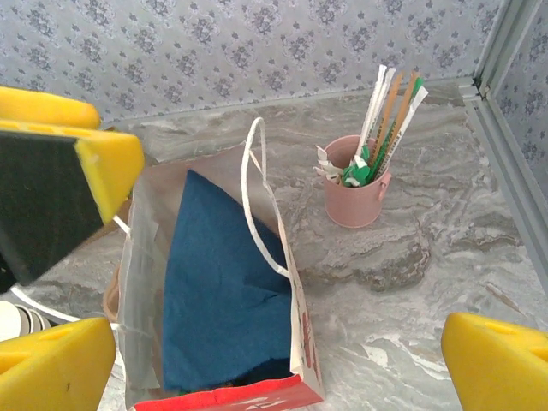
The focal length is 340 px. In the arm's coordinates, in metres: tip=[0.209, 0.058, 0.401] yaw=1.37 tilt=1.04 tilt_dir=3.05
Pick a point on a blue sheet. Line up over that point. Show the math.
Blue sheet: pixel (223, 292)
Where the gripper would land: (336, 404)
Gap right in the image ≈ -0.072 m
Gap up in the image ≈ 0.069 m
Image right, in the arm's axes = (cos(yaw), sin(yaw)) = (cos(1.37), sin(1.37)) = (0.199, 0.980)
Image up, in the arm's axes = (-sin(yaw), cos(yaw)) = (-0.980, 0.199)
Move = gap right * image right + gap up * image up = -0.072 * (0.199, 0.980) + 0.069 * (-0.980, 0.199) = (-0.082, -0.057) m
New position = tip + move = (0.209, 0.058) + (-0.082, -0.057) = (0.127, 0.001) m
Distance to move = sqrt((-0.082)^2 + (-0.057)^2) = 0.100 m
Lined up to begin with (within 0.02 m)? 0.100 >= 0.02, so no
